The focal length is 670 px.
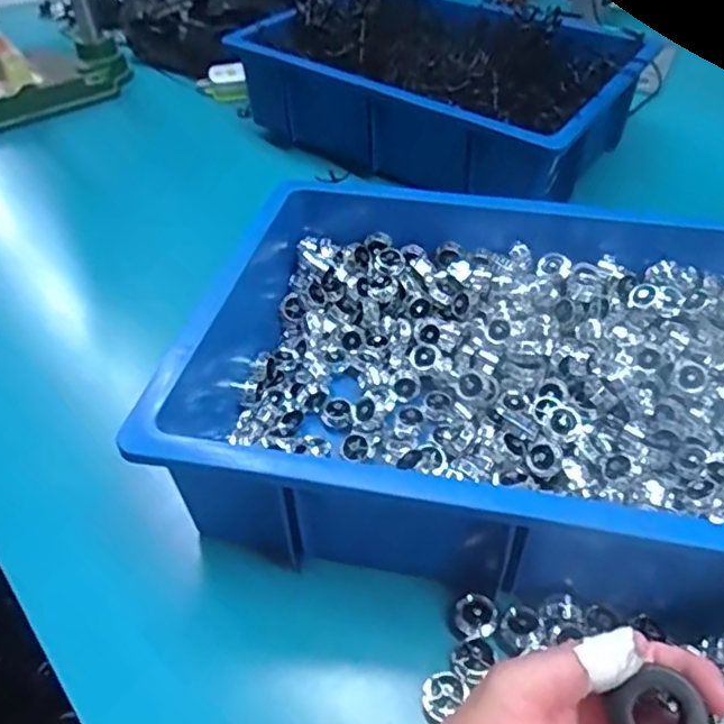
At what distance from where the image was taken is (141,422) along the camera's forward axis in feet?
1.251

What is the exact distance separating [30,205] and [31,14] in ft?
2.199

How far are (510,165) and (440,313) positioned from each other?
0.792 feet

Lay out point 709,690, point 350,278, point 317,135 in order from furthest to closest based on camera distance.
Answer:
point 317,135 → point 350,278 → point 709,690

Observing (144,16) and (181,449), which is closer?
(181,449)

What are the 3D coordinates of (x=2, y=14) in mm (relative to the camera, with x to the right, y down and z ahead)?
(-761, -738, 1431)

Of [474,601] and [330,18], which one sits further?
[330,18]

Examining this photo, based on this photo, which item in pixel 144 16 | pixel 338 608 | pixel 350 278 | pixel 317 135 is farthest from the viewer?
pixel 144 16

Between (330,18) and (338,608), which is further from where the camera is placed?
(330,18)

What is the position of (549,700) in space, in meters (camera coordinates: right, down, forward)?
(0.076, 0.137, 0.267)

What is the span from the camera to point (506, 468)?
45.2 cm

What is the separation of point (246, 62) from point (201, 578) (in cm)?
67.8

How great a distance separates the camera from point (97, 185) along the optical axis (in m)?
1.120

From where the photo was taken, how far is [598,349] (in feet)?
1.633

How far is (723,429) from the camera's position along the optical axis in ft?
1.544

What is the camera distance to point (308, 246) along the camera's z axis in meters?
0.588

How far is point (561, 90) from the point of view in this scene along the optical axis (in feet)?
2.377

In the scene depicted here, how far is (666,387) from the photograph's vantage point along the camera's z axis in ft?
1.664

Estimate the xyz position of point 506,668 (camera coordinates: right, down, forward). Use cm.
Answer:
(6.0, 12.8, 27.6)

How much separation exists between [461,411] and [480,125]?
1.150 feet

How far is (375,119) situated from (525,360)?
388mm

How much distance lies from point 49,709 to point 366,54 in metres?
0.775

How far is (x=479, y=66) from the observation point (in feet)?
2.381
